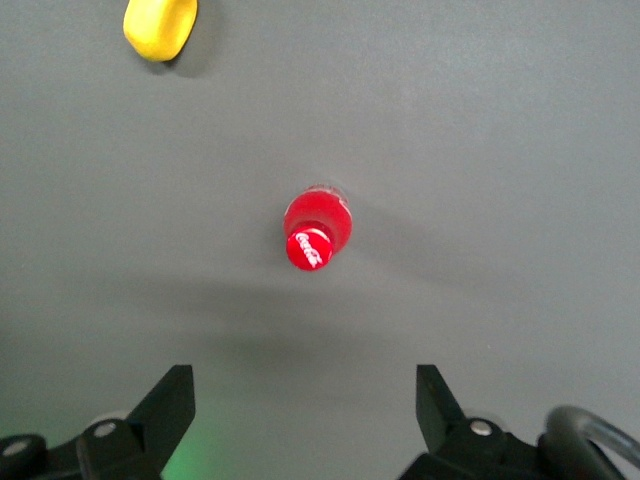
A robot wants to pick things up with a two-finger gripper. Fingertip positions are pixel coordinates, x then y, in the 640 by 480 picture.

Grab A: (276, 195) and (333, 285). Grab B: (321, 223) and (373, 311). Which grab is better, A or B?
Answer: A

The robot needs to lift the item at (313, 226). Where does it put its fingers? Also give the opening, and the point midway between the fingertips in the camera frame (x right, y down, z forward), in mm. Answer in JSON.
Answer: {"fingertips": [[276, 217], [353, 234]], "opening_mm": 48, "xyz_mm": [-6, -9, 235]}

